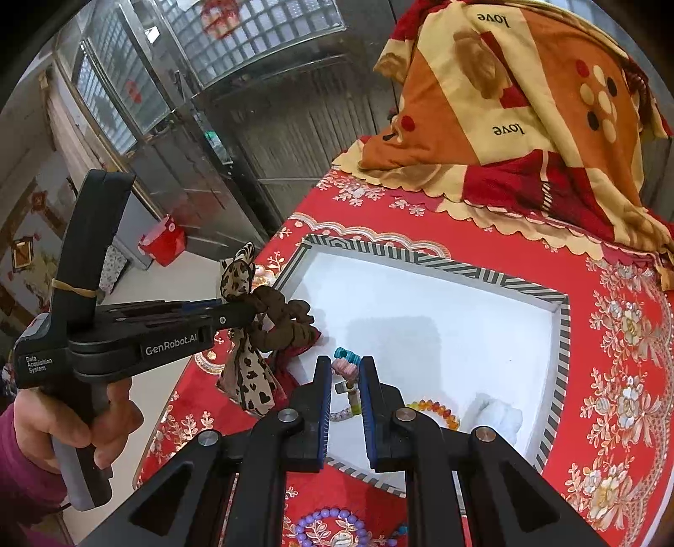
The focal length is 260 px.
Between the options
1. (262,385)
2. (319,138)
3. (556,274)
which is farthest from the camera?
(319,138)

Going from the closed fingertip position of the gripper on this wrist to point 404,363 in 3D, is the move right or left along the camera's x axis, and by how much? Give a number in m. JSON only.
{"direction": "right", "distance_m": 0.063}

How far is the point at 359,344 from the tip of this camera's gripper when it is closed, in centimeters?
14.6

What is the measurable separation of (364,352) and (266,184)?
3.366ft

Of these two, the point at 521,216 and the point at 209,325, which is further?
the point at 521,216

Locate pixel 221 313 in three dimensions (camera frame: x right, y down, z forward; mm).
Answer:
(-81, 10, 164)

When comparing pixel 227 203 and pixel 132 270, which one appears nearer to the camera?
pixel 227 203

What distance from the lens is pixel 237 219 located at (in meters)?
1.28

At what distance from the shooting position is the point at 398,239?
340 millimetres

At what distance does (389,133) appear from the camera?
444 mm

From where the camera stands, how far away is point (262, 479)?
0.169 ft

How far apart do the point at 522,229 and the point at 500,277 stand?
128 millimetres

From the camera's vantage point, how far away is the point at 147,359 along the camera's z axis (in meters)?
0.09

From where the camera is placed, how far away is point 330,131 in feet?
2.21

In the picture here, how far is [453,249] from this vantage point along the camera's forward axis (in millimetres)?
308

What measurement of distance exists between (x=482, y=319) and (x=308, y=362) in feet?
0.64

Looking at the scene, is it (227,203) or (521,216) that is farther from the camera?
(227,203)

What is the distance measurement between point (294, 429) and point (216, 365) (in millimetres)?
282

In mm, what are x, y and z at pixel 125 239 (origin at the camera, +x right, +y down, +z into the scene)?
(-2100, -582, 1849)

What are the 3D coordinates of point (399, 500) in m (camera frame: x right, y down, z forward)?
(0.054, 0.184, 0.180)

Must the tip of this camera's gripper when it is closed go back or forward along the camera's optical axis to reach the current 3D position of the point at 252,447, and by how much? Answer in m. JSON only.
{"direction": "back", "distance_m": 0.067}

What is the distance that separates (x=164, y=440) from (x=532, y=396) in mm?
452

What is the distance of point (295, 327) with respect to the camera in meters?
0.20

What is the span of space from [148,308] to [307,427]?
159mm

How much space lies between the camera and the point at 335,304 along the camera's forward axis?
0.31m

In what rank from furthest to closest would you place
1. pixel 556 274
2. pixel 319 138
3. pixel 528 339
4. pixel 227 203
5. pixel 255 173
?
pixel 227 203 → pixel 255 173 → pixel 319 138 → pixel 556 274 → pixel 528 339

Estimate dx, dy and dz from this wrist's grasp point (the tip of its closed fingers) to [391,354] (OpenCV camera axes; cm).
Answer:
(5.1, 2.0, 12.9)
